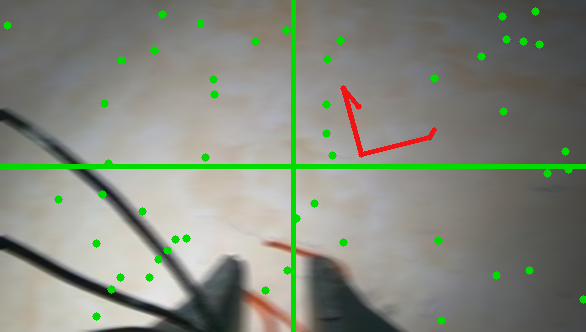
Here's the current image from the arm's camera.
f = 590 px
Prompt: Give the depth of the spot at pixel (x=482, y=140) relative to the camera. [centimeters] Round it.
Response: 20

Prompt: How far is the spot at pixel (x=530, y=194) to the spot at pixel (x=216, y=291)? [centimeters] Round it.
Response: 11

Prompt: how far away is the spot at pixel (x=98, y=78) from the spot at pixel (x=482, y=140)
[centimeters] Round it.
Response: 24

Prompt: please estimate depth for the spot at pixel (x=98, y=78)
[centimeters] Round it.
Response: 36

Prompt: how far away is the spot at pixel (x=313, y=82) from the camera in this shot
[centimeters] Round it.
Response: 26

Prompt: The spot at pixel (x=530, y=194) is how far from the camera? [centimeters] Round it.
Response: 18

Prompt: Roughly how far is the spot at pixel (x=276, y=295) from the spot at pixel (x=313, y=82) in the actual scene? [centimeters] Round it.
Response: 9

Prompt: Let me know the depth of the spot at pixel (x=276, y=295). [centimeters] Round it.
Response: 21

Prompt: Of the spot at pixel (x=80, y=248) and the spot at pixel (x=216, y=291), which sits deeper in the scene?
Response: spot at pixel (x=80, y=248)

